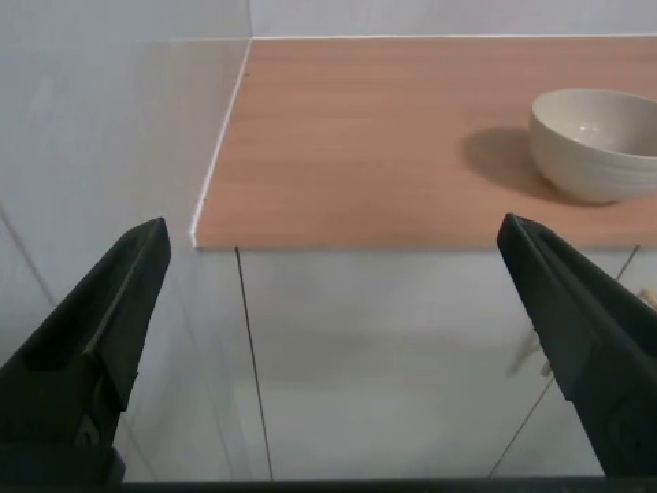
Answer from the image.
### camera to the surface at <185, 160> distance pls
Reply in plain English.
35.3 cm.

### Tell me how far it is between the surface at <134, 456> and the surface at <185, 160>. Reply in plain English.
Roughly 21.7 cm in a straight line.

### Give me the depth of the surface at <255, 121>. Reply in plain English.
52.4 cm.

